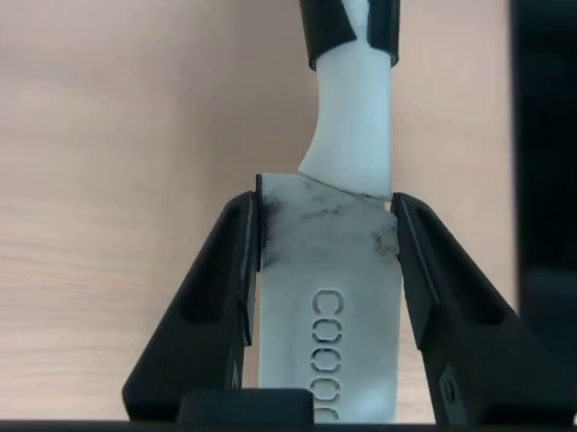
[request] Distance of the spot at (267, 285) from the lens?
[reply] 12.6 cm or so.
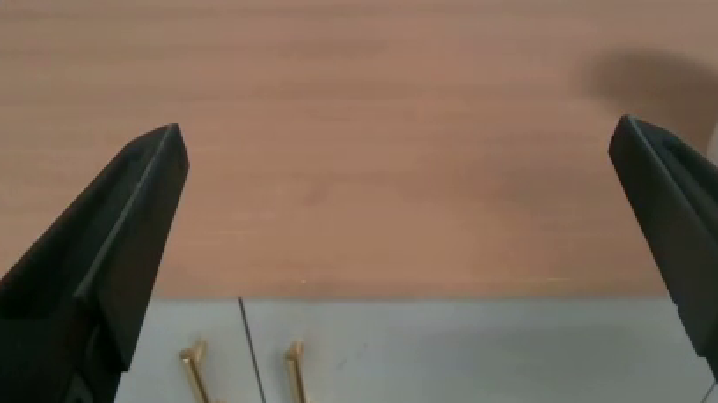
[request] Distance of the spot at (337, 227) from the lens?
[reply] 45.1 cm or so.
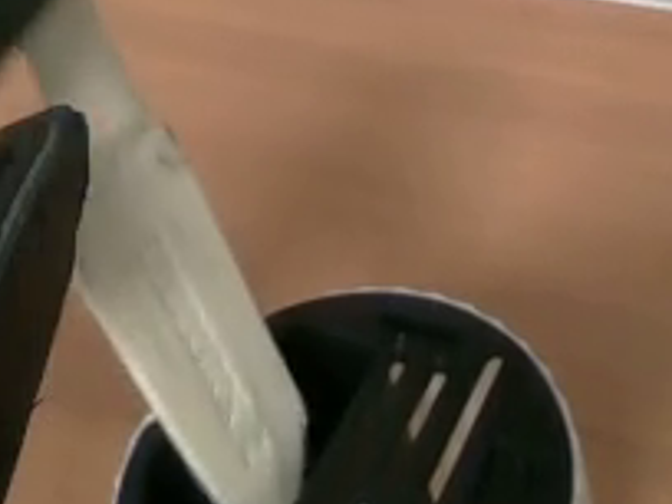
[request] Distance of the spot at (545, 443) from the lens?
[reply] 33.0 cm or so.
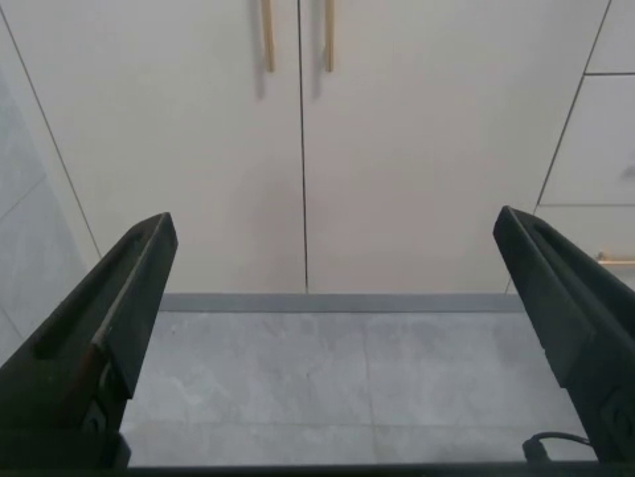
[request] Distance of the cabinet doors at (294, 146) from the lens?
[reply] 72.0 cm or so.
